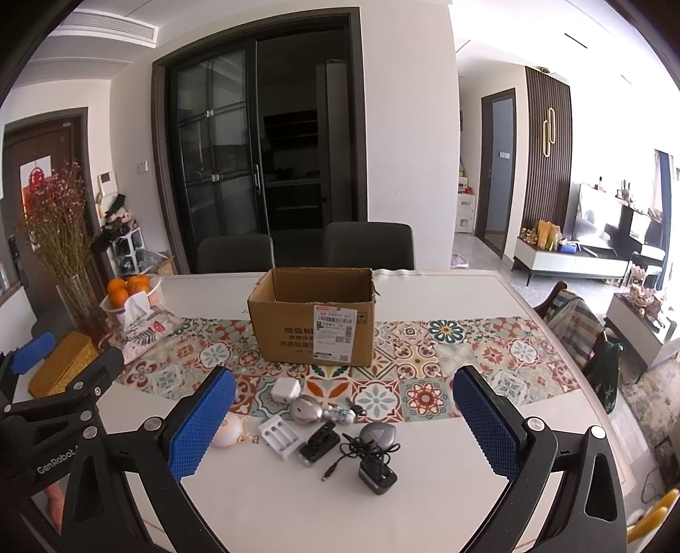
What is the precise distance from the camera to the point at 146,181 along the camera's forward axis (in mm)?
1501

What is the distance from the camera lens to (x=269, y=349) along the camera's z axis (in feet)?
1.672

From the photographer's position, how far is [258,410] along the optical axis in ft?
1.393

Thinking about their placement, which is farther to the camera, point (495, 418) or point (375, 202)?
point (375, 202)

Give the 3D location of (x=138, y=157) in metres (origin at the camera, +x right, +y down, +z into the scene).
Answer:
(-1.638, -1.082, 1.390)

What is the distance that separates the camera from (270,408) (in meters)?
0.430

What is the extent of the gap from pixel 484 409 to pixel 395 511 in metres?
0.315

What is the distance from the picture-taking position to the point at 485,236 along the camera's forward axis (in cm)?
346.8

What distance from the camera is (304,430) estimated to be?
391mm

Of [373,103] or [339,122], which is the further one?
[339,122]

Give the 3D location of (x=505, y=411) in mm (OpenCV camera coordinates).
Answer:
(55, 41, 71)

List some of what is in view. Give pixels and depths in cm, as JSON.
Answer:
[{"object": "white plug cube", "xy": [286, 390], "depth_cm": 43.4}, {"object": "white battery case", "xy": [281, 436], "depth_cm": 37.4}, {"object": "grey earbud case", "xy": [377, 434], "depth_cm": 35.6}, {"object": "pink round lamp", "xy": [225, 431], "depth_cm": 35.0}, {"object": "silver oval case", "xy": [307, 409], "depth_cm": 39.8}, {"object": "open cardboard box", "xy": [313, 323], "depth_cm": 46.1}]

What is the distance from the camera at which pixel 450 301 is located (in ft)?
2.333

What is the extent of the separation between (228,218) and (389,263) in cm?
137.9

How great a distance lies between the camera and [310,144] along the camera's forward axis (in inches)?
122.44

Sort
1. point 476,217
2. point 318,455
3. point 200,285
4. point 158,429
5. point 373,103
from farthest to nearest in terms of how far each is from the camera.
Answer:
1. point 476,217
2. point 373,103
3. point 200,285
4. point 318,455
5. point 158,429

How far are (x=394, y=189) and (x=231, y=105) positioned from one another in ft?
4.231

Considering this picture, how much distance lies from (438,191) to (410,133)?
41.3 centimetres
